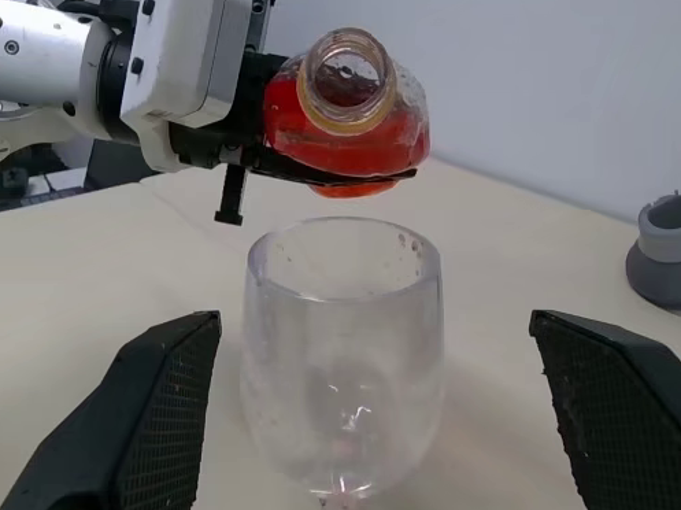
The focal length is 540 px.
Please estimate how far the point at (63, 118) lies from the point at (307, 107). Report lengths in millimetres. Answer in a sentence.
The Euclidean distance from the point at (63, 118) to the point at (307, 107) measures 129 mm.
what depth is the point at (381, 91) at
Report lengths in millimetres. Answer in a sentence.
As far as I can tell, the point at (381, 91) is 174 mm from the camera.
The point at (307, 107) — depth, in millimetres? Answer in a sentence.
Measured from the camera, the point at (307, 107) is 182 mm away.
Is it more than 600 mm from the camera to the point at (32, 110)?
No
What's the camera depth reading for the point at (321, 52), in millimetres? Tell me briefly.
The depth of the point at (321, 52) is 175 mm.
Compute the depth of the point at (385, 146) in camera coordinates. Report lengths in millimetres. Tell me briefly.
The depth of the point at (385, 146) is 188 mm.
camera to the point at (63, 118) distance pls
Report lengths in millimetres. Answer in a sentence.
Along the camera's viewing axis, the point at (63, 118) is 240 mm out.
